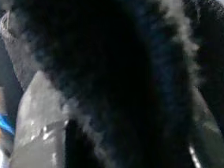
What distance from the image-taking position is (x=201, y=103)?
78 mm

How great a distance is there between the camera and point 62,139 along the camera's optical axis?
0.208 feet

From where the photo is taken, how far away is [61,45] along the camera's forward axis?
6.6 cm

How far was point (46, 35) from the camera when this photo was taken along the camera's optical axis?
0.214 feet

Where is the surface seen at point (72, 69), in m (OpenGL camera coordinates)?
(-0.008, 0.003, -0.065)

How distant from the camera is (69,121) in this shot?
66mm

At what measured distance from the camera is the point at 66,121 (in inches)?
2.59

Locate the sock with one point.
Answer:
[92,24]

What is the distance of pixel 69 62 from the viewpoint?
6.5 cm

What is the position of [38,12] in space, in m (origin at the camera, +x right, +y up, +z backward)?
(-0.015, 0.015, -0.064)

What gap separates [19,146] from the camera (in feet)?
0.212
